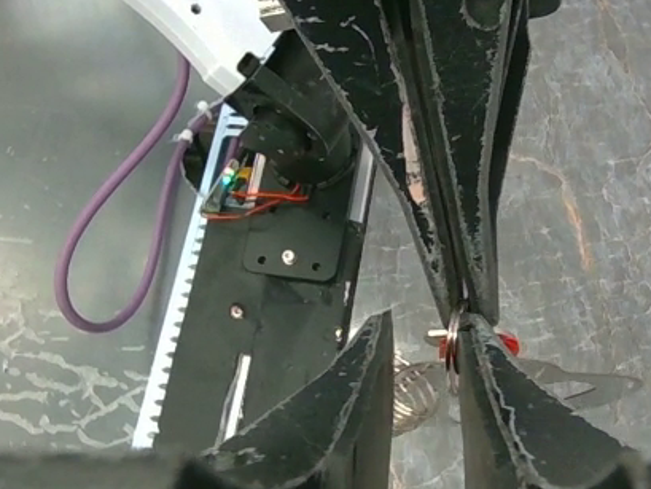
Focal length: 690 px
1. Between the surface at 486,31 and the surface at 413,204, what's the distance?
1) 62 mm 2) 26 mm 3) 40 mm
3)
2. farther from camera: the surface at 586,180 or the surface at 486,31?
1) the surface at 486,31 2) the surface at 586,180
2)
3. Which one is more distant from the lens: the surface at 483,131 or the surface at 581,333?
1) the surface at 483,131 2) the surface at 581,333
2)
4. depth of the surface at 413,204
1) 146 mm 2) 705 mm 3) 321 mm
1)
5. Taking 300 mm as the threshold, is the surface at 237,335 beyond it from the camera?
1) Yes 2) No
1)
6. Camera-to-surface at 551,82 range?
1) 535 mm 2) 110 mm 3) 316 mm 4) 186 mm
1)
